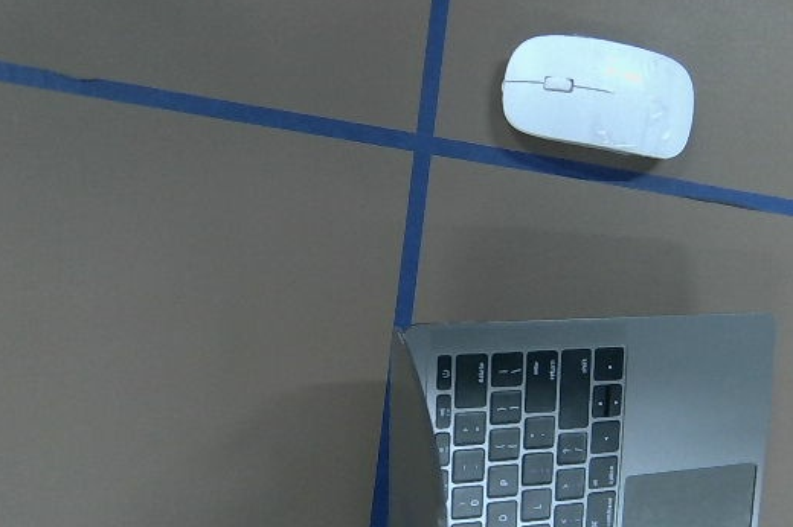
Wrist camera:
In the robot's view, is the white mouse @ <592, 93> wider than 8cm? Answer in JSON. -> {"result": false}
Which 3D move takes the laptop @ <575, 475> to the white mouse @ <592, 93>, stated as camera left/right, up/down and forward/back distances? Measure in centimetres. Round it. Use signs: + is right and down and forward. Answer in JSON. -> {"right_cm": 2, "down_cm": -19, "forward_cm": 5}
